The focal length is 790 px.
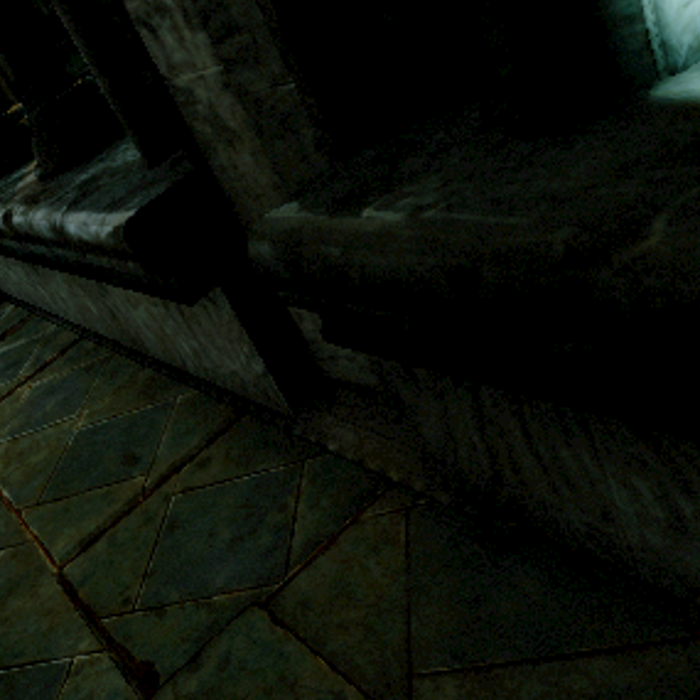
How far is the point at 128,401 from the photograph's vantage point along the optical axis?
282 cm

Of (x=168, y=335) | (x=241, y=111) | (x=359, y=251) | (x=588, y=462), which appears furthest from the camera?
(x=168, y=335)

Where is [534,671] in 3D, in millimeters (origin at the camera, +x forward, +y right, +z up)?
(1305, 290, -526)

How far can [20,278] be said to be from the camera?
3.99m

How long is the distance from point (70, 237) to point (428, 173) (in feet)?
4.22

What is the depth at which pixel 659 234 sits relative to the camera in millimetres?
792

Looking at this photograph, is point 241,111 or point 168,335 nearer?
point 241,111

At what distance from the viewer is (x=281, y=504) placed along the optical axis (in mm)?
1995

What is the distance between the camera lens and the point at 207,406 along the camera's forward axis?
2543 millimetres

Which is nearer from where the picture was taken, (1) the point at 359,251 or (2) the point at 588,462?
(1) the point at 359,251

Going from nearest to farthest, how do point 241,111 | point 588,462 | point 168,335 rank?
point 588,462 < point 241,111 < point 168,335

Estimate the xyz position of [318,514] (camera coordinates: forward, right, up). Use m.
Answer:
(1.91, -0.09, -0.41)

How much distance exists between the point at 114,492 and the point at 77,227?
0.83 meters

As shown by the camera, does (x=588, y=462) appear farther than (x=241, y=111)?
No

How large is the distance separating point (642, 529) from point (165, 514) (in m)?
1.32

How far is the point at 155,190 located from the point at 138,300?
0.78 m

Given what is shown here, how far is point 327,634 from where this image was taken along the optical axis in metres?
1.52

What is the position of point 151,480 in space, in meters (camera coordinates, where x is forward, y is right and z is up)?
(2.31, -0.61, -0.40)

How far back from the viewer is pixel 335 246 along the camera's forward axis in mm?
1134

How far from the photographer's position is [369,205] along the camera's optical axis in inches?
46.0

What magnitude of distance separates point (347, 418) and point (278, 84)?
34.2 inches

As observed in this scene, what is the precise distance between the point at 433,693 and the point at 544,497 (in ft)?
1.28

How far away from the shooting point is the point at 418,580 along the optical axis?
5.10 ft
